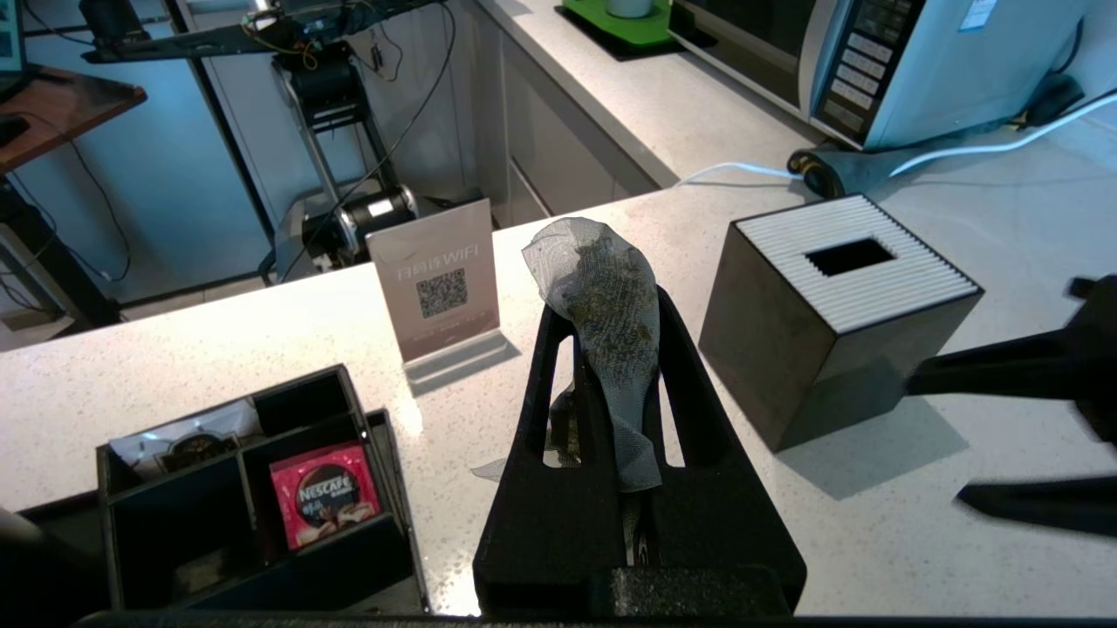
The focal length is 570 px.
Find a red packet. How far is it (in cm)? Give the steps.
Pixel: (324, 485)
Opposite edges: (280, 506), (372, 480)
Apparent size = sqrt((372 - 280)^2 + (506 - 480)^2) = 96 px
True size: about 6.5 cm
Distance = focal length * true size / apparent size = 570 * 6.5 / 96 = 38.6 cm
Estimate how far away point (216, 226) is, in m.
1.788
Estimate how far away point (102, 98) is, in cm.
102.7
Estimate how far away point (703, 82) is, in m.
0.957
